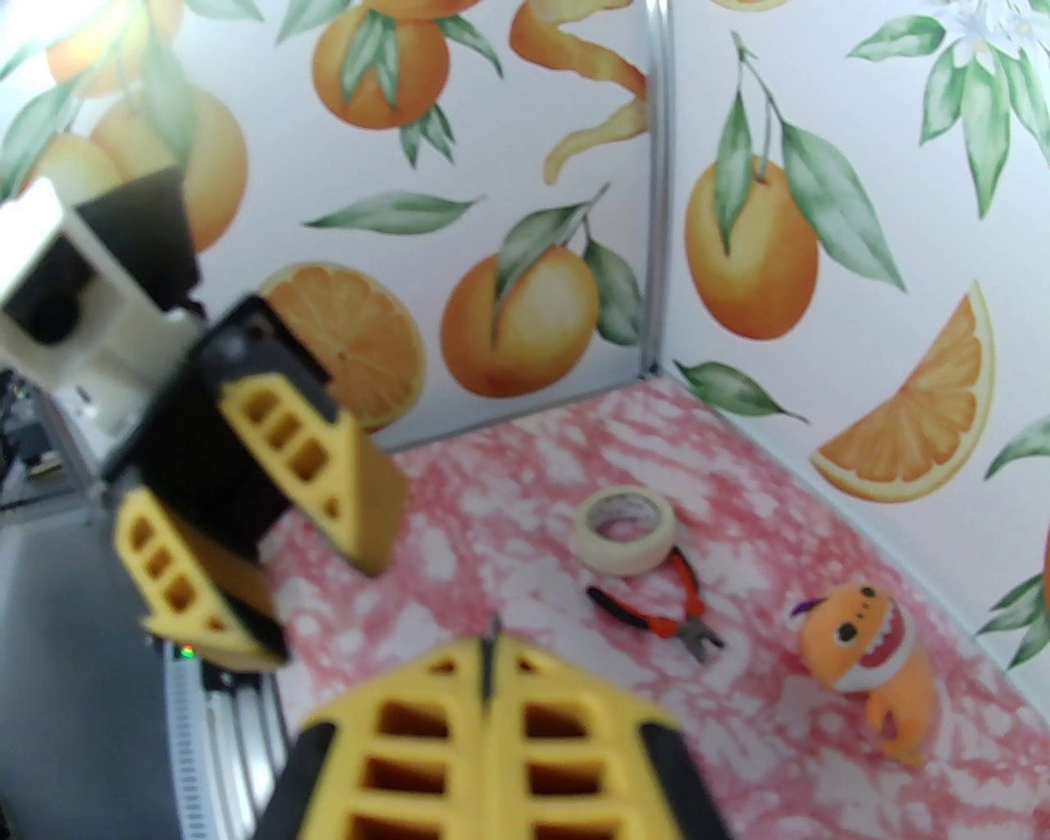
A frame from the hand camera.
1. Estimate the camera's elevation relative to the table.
48.2 cm.
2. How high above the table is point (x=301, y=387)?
41.2 cm.
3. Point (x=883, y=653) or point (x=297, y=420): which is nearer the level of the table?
Point (x=883, y=653).
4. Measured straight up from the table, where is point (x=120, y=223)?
45.8 cm.
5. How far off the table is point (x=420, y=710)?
41.2 cm.
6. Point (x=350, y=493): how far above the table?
39.9 cm.
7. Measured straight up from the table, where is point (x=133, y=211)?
46.1 cm.
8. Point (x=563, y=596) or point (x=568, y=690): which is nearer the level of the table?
Point (x=563, y=596).
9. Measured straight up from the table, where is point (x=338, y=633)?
0.0 cm.
